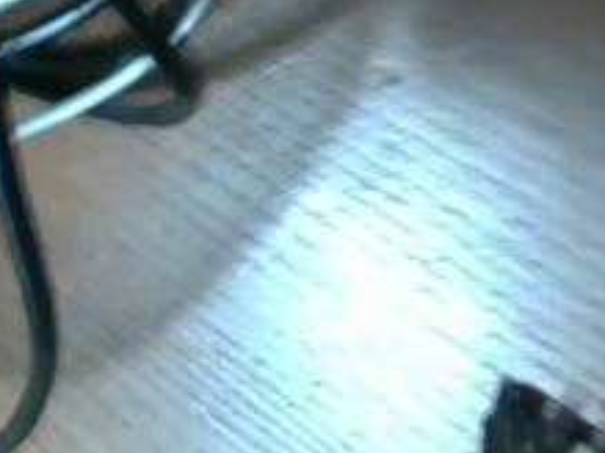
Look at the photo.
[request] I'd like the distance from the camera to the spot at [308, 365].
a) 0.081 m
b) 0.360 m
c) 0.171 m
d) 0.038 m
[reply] c)
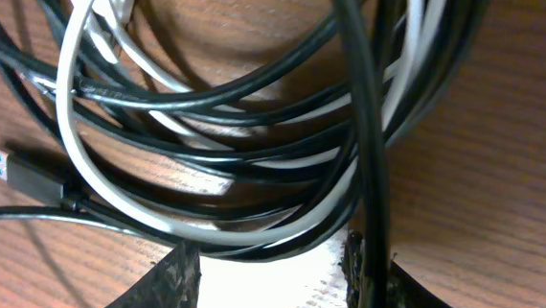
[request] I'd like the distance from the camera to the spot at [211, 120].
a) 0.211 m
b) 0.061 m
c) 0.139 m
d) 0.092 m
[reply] d)
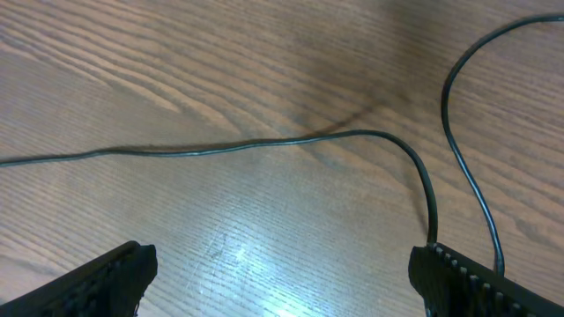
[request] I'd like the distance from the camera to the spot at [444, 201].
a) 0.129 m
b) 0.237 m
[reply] b)
